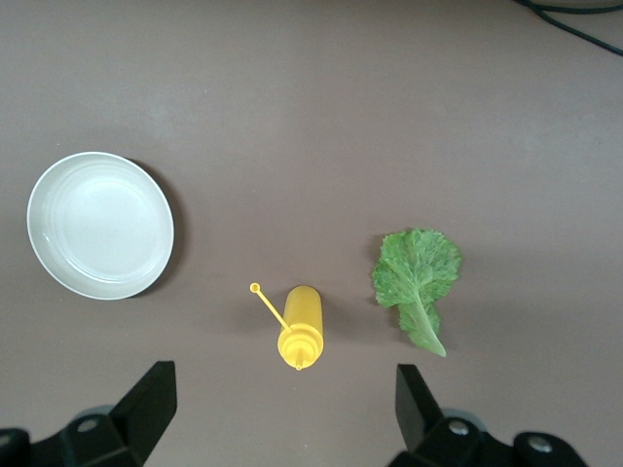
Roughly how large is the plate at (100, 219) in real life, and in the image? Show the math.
Physical size ≈ 20.1 cm
Opposite edges: (45, 171), (154, 279)
Size in the image = √((154 − 45)² + (279 − 171)²) = 153 px
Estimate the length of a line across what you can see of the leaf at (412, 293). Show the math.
Physical size ≈ 13.9 cm
Opposite edges: (406, 331), (423, 230)
Size in the image = √((423 − 406)² + (331 − 230)²) = 102 px
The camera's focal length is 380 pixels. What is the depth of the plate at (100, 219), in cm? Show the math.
Distance from the camera = focal length × physical size / size in the image = 380 × 20.1 / 153 = 49.9 cm
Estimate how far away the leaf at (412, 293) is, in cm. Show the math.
Distance from the camera = focal length × physical size / size in the image = 380 × 13.9 / 102 = 51.8 cm
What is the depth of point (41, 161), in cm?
51.3
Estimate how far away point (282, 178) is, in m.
0.503
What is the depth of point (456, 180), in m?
0.494
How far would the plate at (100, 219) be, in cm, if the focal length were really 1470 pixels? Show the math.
Distance from the camera = focal length × physical size / size in the image = 1470 × 20.1 / 153 = 193.1 cm
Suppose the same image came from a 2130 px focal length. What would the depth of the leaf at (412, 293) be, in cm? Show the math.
Distance from the camera = focal length × physical size / size in the image = 2130 × 13.9 / 102 = 290.3 cm
